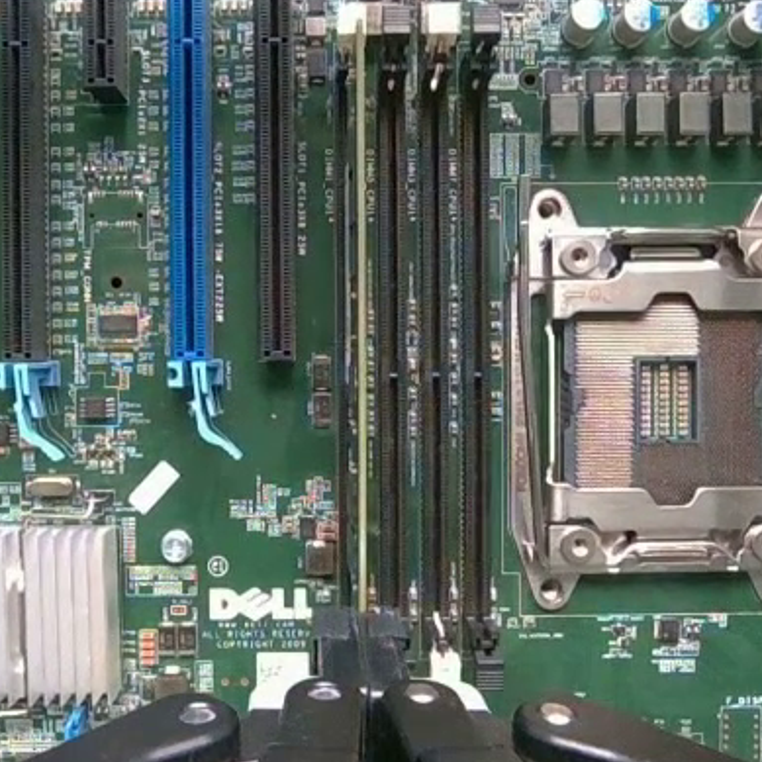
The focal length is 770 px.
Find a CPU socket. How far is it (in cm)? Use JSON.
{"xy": [661, 357], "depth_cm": 18.7}
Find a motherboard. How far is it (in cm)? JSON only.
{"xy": [357, 253], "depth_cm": 18.4}
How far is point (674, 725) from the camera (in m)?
0.192
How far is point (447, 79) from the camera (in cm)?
18.3
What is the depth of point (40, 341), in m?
0.187
